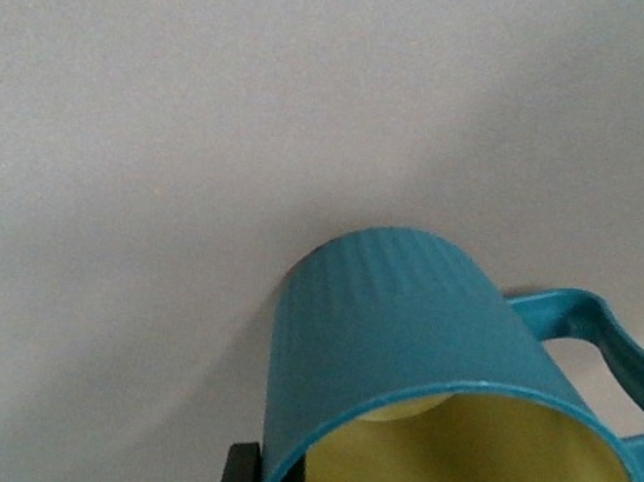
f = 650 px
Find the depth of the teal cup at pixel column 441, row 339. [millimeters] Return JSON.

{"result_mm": 139}

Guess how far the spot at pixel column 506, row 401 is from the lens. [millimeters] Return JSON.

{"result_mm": 204}

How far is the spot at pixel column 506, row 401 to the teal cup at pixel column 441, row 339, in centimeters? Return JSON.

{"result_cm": 7.9}

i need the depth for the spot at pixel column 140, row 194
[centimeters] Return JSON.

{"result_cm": 20.0}

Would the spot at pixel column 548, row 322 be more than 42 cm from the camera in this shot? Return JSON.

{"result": false}

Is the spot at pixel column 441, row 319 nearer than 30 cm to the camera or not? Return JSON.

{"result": true}

